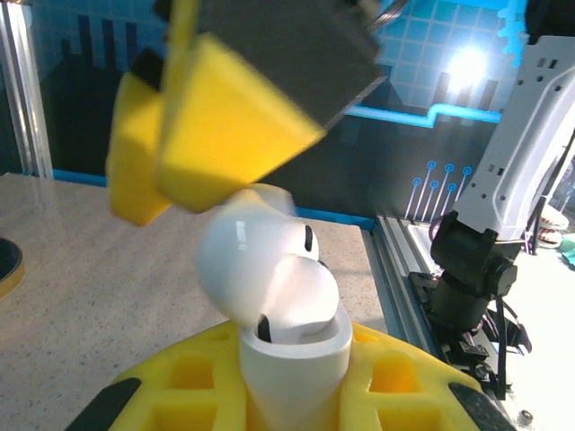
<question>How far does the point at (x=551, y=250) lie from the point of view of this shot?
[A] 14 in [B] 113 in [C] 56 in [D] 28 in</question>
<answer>D</answer>
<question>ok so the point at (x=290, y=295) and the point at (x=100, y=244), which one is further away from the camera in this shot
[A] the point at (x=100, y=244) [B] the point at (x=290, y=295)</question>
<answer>A</answer>
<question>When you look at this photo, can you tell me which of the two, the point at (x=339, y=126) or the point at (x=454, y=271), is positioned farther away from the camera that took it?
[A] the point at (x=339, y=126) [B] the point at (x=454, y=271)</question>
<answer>A</answer>
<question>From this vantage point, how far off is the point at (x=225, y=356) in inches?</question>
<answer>3 in</answer>
